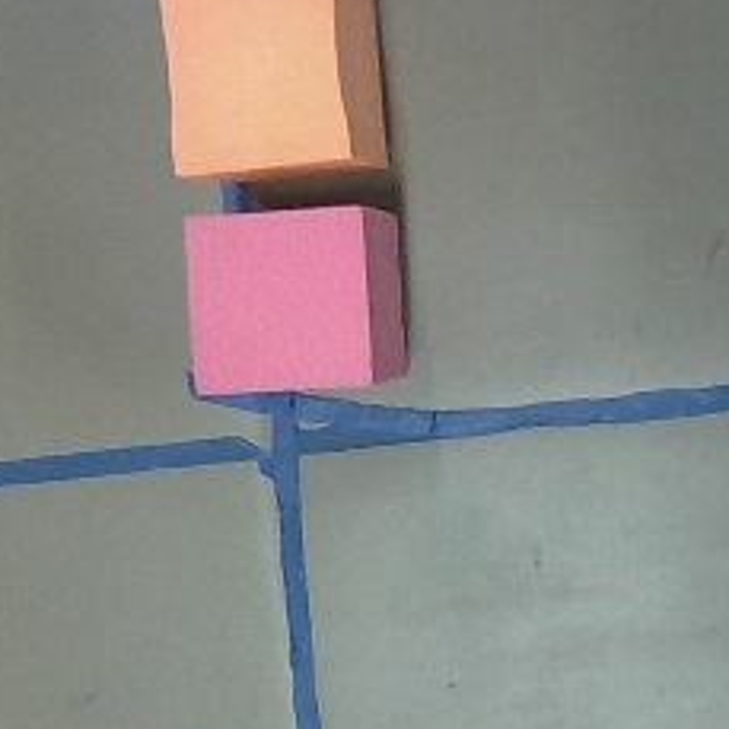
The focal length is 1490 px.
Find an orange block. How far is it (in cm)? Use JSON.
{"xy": [272, 55], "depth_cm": 47.4}
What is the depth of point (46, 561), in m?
0.56
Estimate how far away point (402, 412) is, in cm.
54.6
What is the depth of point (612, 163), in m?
0.53
